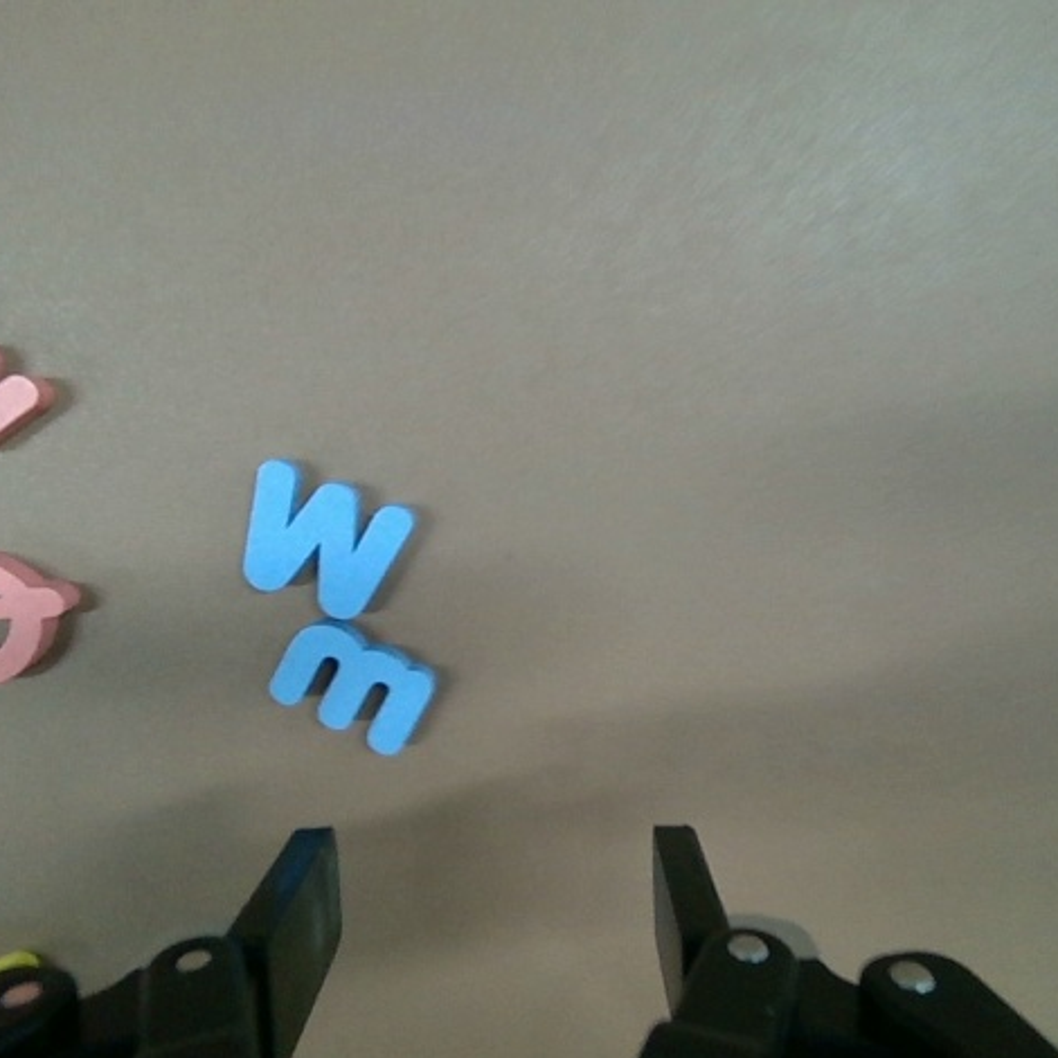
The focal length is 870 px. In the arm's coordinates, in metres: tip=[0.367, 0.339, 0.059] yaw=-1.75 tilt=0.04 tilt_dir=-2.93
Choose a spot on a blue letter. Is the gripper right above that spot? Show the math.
Blue letter: pixel (363, 665)
Going straight down, the gripper lands at: (504, 732)
Offset right in the image ≈ -0.034 m
Offset up in the image ≈ 0.021 m
Image right, in the arm's axes = (cos(yaw), sin(yaw)) = (cos(-1.75), sin(-1.75)) = (-0.178, -0.984)
Image up, in the arm's axes = (-sin(yaw), cos(yaw)) = (0.984, -0.178)
Move = offset right × image right + offset up × image up = -0.034 × (-0.178, -0.984) + 0.021 × (0.984, -0.178) = (0.027, 0.030) m
New position = tip + move = (0.367, 0.339) + (0.027, 0.030) = (0.394, 0.369) m
Distance to move = √(0.027² + 0.030²) = 0.040 m
Lined up (within 0.02 m)? 0.040 ≥ 0.02, so no
